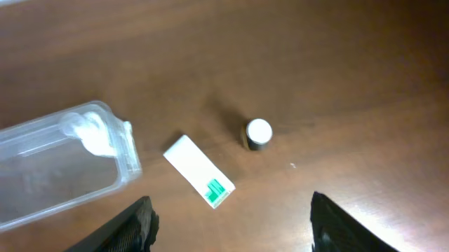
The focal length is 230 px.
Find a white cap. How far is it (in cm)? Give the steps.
Position in the image: (259, 131)
Edges: (250, 122), (268, 140)
Span in pixels = √((268 − 250)² + (140 − 122)²) = 25 px
Real span ≈ 3.6 cm
Distance = focal length × real span ÷ span in pixels = 230 × 3.6 ÷ 25 = 33.1 cm
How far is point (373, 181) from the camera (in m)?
0.405
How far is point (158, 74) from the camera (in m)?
0.442
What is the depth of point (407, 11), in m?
0.459
